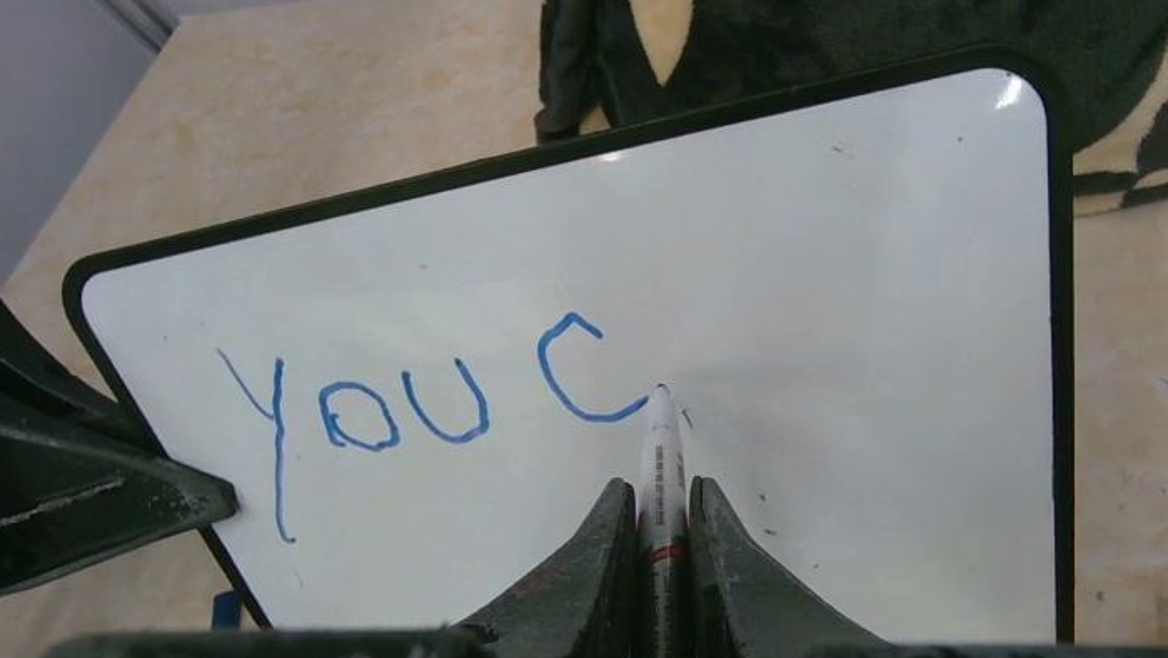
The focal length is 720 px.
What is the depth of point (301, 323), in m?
0.22
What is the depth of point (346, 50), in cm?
58.7
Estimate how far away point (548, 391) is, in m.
0.22
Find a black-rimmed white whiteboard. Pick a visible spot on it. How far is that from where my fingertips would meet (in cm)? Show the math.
Where the fingertips would meet: at (668, 494), depth: about 14.9 cm
Black-rimmed white whiteboard: at (384, 356), depth: about 22.5 cm
Forward = object depth - fingertip depth = 22.5 - 14.9 = 7.6 cm
Right of the fingertips: about -9.1 cm
Down from the fingertips: about -3.2 cm
Total distance = sqrt(forward^2 + right^2 + down^2) = sqrt(7.6^2 + (-9.1)^2 + (-3.2)^2) = 12.3 cm
